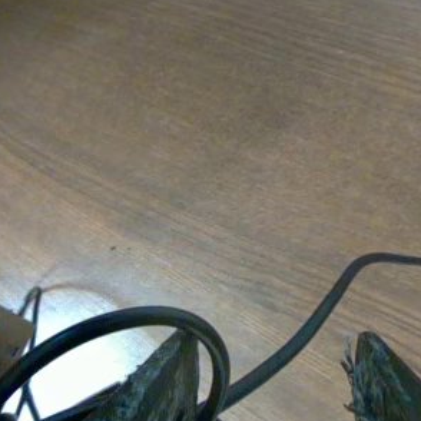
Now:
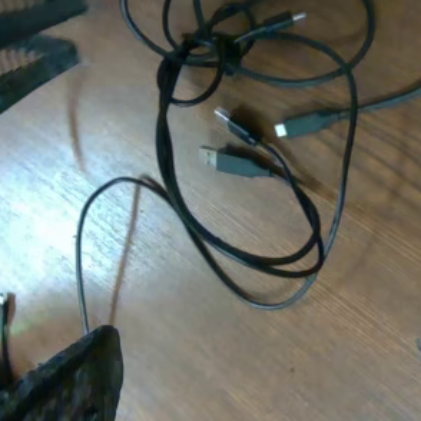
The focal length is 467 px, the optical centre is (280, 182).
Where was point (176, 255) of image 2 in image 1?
out of view
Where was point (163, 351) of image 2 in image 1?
out of view
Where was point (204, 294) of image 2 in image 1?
out of view
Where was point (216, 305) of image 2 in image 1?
out of view
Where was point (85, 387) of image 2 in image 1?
on the gripper
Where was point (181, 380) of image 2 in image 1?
out of view
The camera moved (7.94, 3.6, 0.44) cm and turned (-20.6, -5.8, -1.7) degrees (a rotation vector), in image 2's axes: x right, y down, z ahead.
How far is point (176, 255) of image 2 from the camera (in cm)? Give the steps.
Same point in image 1: out of view, so can't triangulate
Estimated depth ~ 32.6 cm
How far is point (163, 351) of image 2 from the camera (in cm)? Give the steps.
Same point in image 1: out of view, so can't triangulate
Estimated depth ~ 33.3 cm
